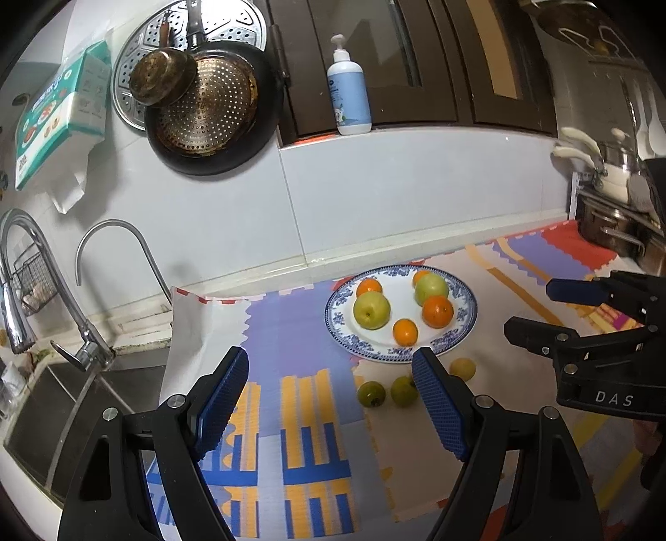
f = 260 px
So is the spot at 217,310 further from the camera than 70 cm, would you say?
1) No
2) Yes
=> 1)
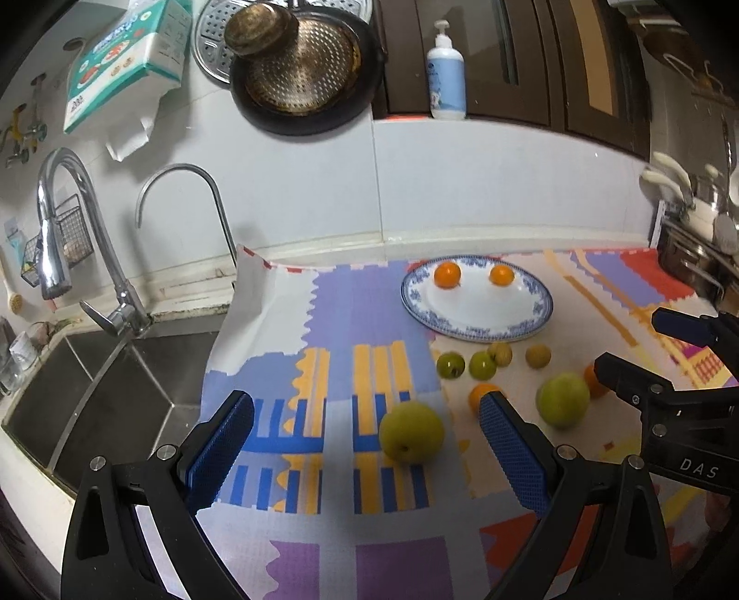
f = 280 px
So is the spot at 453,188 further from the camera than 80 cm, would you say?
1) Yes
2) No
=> 2)
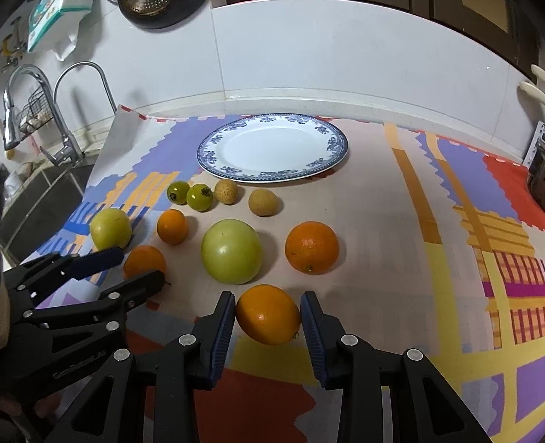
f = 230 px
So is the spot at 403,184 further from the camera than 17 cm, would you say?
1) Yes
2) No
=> 1)
